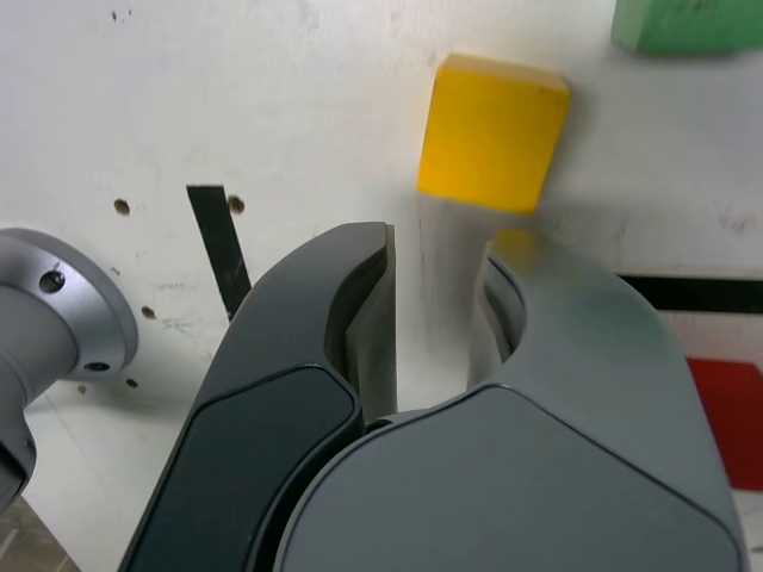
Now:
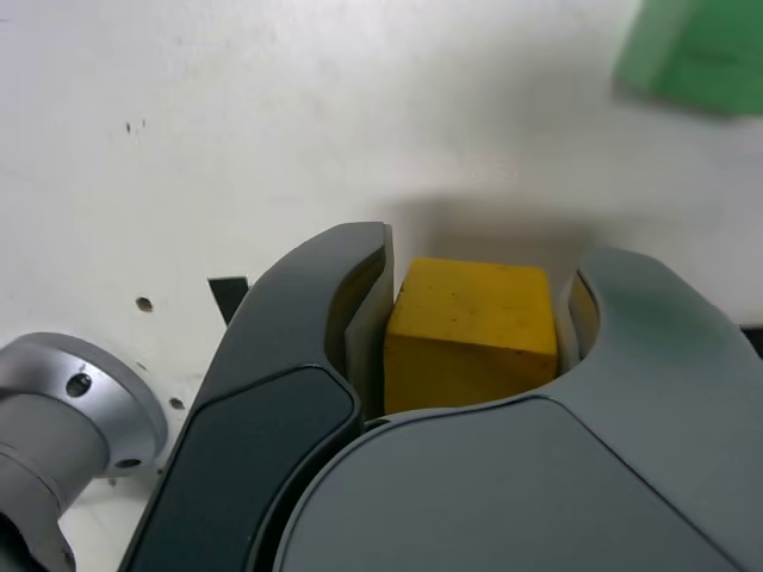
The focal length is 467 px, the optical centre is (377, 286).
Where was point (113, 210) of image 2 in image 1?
[96, 105]
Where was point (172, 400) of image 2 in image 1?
[144, 309]
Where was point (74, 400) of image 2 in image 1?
[46, 297]
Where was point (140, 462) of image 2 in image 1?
[108, 368]
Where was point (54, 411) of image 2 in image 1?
[27, 305]
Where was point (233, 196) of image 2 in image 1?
[216, 99]
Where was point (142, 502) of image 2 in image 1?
[110, 411]
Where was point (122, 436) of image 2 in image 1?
[92, 338]
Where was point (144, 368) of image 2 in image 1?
[119, 274]
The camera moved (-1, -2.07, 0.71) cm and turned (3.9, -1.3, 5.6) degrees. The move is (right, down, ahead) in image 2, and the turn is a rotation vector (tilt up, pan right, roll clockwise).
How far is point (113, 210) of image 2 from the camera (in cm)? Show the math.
Same point in image 1: (96, 105)
Lens distortion: small
Without the rotation = (96, 105) rotated by (-3.9, 1.3, -5.6) degrees = (102, 169)
Parallax in y = 169 - 210 = -41 px
Pixels from centre = 169 - 286 = -117 px
Depth = (focal length * move down - pixels from centre * move ahead) / parallax = (467 * (-2.07) - (-117) * 0.71) / (-41) = (-966.69 - (-83.07)) / (-41) = -883.62 / (-41) = 21.6 cm
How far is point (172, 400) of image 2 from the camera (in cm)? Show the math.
Same point in image 1: (144, 309)
Lens distortion: small
Without the rotation = (144, 309) rotated by (-3.9, 1.3, -5.6) degrees = (160, 363)
Parallax in y = 363 - 400 = -37 px
Pixels from centre = 363 - 286 = 77 px
Depth = (focal length * move down - pixels from centre * move ahead) / parallax = (467 * (-2.07) - 77 * 0.71) / (-37) = (-966.69 - 54.67) / (-37) = -1021.36 / (-37) = 27.6 cm
